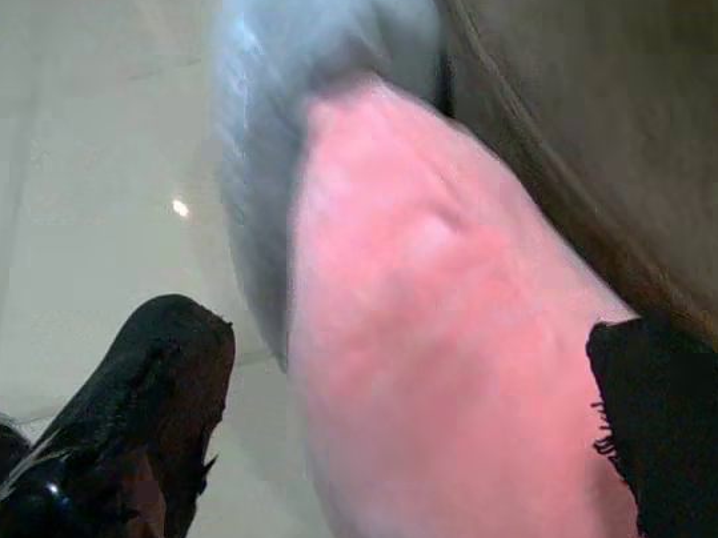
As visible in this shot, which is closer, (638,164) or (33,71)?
(638,164)

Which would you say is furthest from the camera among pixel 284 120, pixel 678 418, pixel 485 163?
pixel 284 120

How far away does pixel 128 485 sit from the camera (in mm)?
62

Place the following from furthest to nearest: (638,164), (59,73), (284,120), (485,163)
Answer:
(59,73) → (284,120) → (485,163) → (638,164)

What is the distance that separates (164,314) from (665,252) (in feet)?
0.498

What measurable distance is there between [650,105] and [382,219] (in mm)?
95

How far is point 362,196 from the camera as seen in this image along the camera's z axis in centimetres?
20.7

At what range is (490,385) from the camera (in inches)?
6.18

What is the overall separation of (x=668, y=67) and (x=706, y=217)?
0.051 m

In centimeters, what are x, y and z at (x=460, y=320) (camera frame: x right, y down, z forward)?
(3.2, 1.6, 17.0)

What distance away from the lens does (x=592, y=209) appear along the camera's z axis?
0.198 m

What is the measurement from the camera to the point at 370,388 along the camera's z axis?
0.179 m

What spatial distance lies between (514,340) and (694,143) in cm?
8.0

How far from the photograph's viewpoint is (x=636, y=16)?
182mm

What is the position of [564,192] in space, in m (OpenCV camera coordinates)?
(0.080, -0.030, 0.211)

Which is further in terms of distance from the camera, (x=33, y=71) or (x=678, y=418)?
(x=33, y=71)

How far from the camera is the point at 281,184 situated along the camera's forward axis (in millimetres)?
290

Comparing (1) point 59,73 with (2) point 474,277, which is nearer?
(2) point 474,277

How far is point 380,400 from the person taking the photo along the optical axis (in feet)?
0.574

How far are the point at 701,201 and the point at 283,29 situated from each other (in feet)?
0.556

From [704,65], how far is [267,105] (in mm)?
172

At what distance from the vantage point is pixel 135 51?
3.063ft

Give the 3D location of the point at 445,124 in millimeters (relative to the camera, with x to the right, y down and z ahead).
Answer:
(35, -58, 218)
